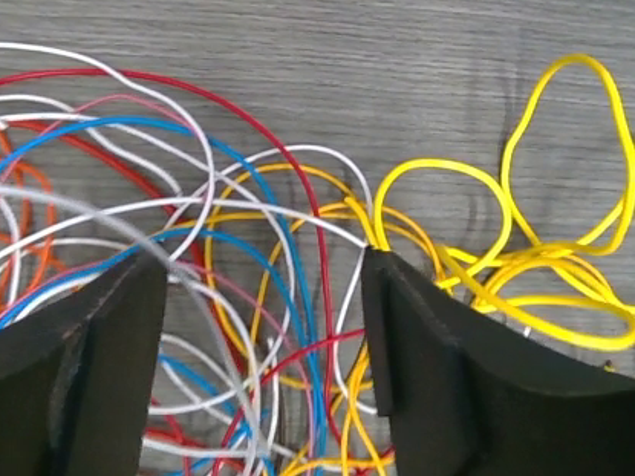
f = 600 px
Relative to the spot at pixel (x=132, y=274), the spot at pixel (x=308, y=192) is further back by 7.9 cm.
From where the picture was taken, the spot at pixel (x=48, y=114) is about 19.6 cm away.
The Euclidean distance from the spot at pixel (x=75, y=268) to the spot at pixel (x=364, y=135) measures 11.0 cm.
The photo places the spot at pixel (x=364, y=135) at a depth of 21.6 cm.
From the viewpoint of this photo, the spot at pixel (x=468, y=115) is 22.1 cm away.
